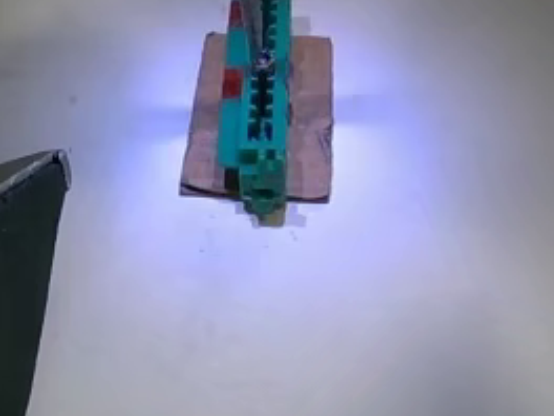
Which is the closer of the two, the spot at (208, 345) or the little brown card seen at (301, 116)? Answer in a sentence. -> It looks like the spot at (208, 345) is nearer.
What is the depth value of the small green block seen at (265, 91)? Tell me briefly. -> Estimated at 0.158 m.
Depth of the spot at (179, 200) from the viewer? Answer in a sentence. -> Its depth is about 0.155 m.
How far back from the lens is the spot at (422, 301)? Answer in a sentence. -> The camera is 0.141 m from the spot at (422, 301).
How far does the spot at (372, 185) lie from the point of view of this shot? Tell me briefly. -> 0.155 m from the camera.
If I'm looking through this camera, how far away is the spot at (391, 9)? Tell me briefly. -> About 0.181 m.
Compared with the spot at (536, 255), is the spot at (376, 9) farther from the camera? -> Yes
